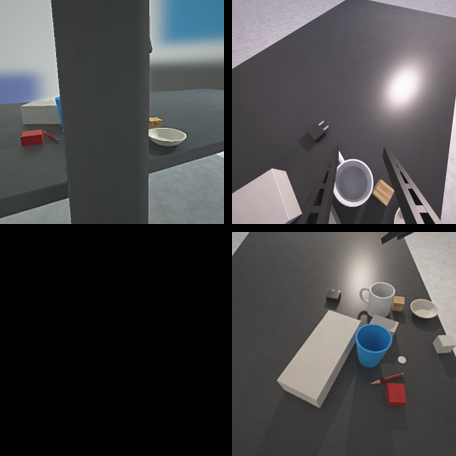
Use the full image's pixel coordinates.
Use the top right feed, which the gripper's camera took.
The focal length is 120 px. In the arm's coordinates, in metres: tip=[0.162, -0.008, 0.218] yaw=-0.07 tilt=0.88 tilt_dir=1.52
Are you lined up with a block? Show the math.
Block: pixel (382, 192)
Going straight down, the gripper lands at: (356, 172)
Error right in the image: about 0.055 m
Error up in the image: about -0.040 m
Image right, in the arm's axes = (cos(yaw), sin(yaw)) = (cos(-0.07), sin(-0.07)) = (0.998, -0.070)
Image up, in the arm's axes = (-sin(yaw), cos(yaw)) = (0.070, 0.998)
Move = error right * image right + error up * image up = 0.055 * (0.998, -0.070) + (-0.040) * (0.070, 0.998) = (0.052, -0.044) m
Target = tip + move = (0.162, -0.008) + (0.052, -0.044) = (0.214, -0.052) m
Length of the move = sqrt(0.052^2 + (-0.044)^2) = 0.068 m
Lined up (within 0.02 m)? 0.068 >= 0.02, so no
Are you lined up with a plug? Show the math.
Plug: pixel (317, 131)
Going straight down, the gripper lands at: (356, 172)
Error right in the image: about -0.110 m
Error up in the image: about 0.103 m
Image right, in the arm's axes = (cos(yaw), sin(yaw)) = (cos(-0.07), sin(-0.07)) = (0.998, -0.070)
Image up, in the arm's axes = (-sin(yaw), cos(yaw)) = (0.070, 0.998)
Move = error right * image right + error up * image up = -0.110 * (0.998, -0.070) + 0.103 * (0.070, 0.998) = (-0.103, 0.110) m
Target = tip + move = (0.162, -0.008) + (-0.103, 0.110) = (0.059, 0.102) m
Length of the move = sqrt((-0.103)^2 + 0.110^2) = 0.151 m
Lined up (within 0.02 m)? 0.151 >= 0.02, so no
